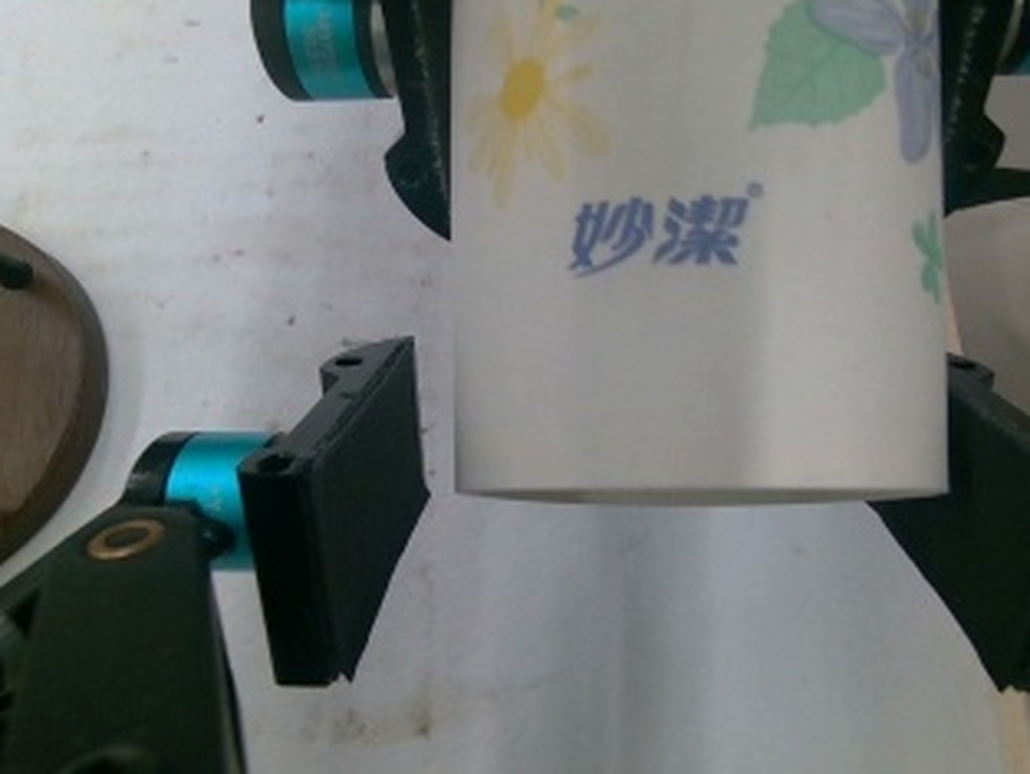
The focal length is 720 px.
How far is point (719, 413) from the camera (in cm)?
5.4
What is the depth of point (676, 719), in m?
0.172
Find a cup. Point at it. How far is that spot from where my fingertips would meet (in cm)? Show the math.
Where the fingertips would meet: pixel (643, 426), depth ≈ 11.4 cm
Cup: pixel (692, 281), depth ≈ 5.5 cm
Ahead = object depth − fingertip depth = 5.5 − 11.4 = -5.9 cm
Right of the fingertips ≈ -0.1 cm
Down from the fingertips ≈ -1.5 cm
Distance = √(ahead² + right² + down²) = √((-5.9)² + (-0.1)² + (-1.5)²) = 6.1 cm
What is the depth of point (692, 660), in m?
0.177
